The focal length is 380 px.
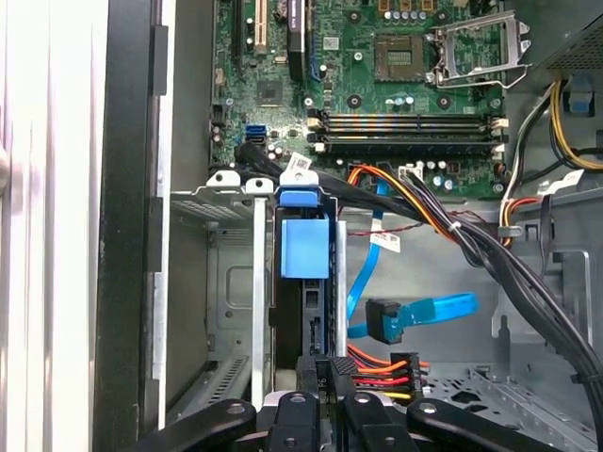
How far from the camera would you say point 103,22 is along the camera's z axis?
0.34m

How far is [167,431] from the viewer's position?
0.314 ft

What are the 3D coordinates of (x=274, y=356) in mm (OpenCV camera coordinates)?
(-11, 57, 170)

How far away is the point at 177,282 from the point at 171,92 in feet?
0.40

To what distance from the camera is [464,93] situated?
31.2 centimetres

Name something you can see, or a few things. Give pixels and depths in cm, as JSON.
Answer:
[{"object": "disk", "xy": [316, 315], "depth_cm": 17.1}]

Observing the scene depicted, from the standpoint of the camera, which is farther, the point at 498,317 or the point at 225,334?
the point at 225,334

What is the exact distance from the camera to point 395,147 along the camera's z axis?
28.9cm

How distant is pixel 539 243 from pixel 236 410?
233 mm

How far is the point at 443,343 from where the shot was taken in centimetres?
31.8

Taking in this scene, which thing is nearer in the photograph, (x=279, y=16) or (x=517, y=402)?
(x=517, y=402)

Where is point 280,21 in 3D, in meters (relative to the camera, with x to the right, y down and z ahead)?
(-0.016, -0.177, 0.314)

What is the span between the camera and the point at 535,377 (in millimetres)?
273

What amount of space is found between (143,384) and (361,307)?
0.674ft

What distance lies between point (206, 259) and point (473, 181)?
233 mm

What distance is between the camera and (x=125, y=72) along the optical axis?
0.511ft

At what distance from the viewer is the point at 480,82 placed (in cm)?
30.1

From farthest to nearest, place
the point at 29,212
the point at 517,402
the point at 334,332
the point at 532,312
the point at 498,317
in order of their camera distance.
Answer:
the point at 29,212 > the point at 498,317 > the point at 517,402 > the point at 532,312 > the point at 334,332
